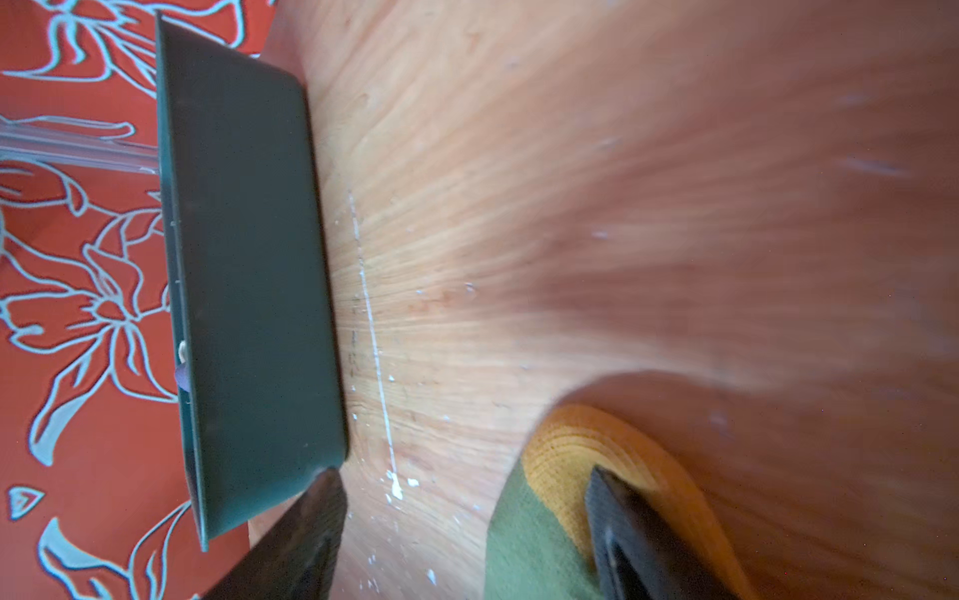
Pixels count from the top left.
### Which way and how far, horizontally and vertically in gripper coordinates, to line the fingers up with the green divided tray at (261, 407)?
Go 12.2 cm left and 6.2 cm down.

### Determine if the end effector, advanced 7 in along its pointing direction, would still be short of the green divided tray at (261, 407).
No

